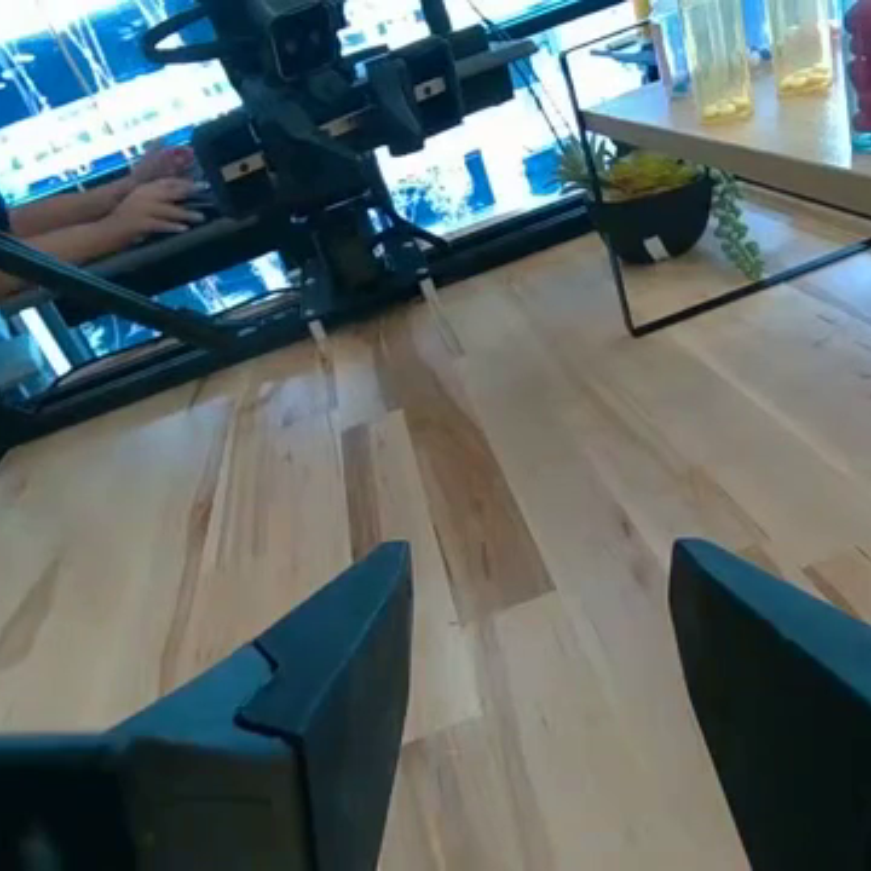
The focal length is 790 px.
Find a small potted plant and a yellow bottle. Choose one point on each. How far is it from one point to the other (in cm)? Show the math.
Small potted plant: at (666, 194), depth: about 58.5 cm
Yellow bottle: at (731, 93), depth: about 32.4 cm
Offset across the image: about 5.1 cm
Depth offset = 58.5 - 32.4 = 26.1 cm
Distance = sqrt(offset across the image^2 + depth offset^2) = sqrt(5.1^2 + 26.1^2) = 26.6 cm
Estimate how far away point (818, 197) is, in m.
0.25
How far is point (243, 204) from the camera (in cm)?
53.4
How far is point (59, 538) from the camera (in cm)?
52.2
